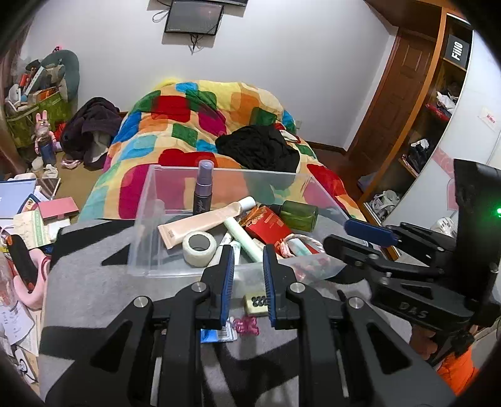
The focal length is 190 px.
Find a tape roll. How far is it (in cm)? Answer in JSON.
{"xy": [199, 245], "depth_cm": 21.3}
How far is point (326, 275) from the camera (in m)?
0.227
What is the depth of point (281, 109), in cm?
90.5
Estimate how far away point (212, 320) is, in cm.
6.5
